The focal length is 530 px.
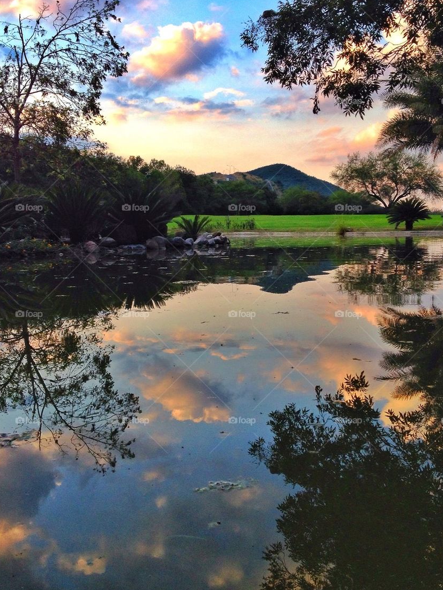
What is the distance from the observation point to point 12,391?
4437 millimetres

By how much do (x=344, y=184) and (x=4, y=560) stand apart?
72479 millimetres

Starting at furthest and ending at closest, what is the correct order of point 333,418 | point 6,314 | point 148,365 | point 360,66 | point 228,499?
point 360,66 → point 6,314 → point 148,365 → point 333,418 → point 228,499

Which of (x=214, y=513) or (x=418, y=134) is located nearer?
(x=214, y=513)

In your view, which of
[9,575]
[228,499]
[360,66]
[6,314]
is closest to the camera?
[9,575]

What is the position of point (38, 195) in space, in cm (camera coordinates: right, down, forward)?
(-627, -342, 1822)

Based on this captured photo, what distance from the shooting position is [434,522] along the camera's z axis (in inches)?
98.8

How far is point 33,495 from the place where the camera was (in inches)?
111

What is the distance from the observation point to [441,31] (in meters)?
10.7

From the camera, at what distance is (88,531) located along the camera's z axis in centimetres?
247

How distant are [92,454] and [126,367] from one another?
169 centimetres

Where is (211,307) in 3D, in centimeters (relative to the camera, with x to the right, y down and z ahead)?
(-15, 19, 818)

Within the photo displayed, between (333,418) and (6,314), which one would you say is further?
(6,314)

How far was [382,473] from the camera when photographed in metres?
2.95

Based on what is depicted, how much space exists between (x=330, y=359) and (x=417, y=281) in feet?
20.3

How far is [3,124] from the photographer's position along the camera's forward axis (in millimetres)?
21534

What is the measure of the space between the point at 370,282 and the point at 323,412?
7180mm

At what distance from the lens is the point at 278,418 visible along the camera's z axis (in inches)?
147

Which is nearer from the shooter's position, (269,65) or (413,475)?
(413,475)

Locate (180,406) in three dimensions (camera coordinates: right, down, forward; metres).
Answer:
(-0.31, 0.84, 4.03)

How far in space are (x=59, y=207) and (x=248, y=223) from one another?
778 inches

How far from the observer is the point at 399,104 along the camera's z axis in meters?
36.1

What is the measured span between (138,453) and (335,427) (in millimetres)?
1306
